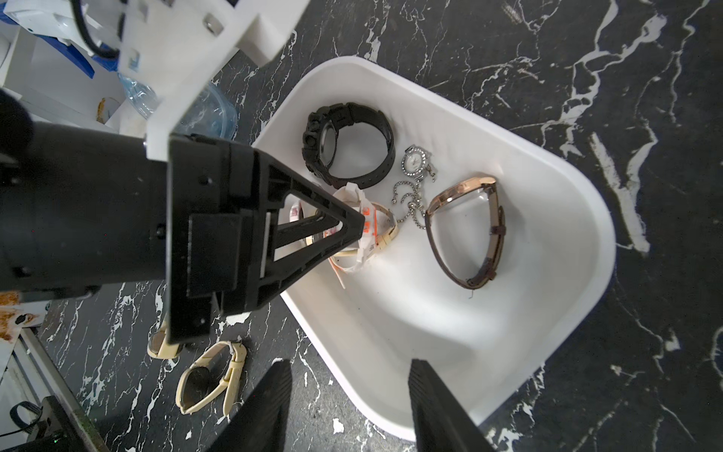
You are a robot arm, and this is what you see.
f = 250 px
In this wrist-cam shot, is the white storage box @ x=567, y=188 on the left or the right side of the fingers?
right
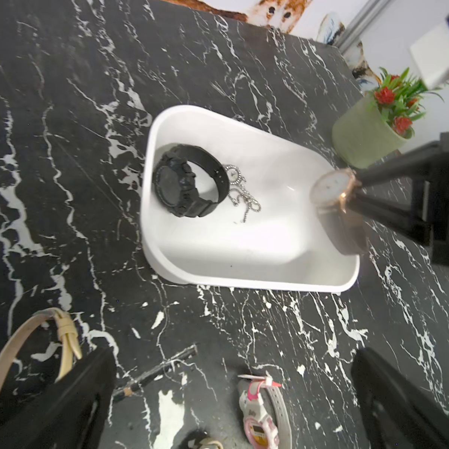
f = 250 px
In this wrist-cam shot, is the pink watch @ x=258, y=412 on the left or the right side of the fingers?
right
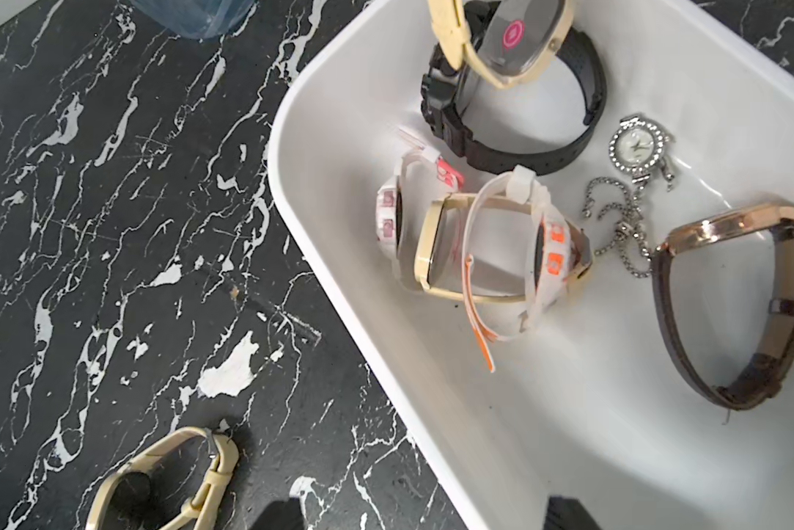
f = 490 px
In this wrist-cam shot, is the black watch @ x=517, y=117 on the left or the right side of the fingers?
right
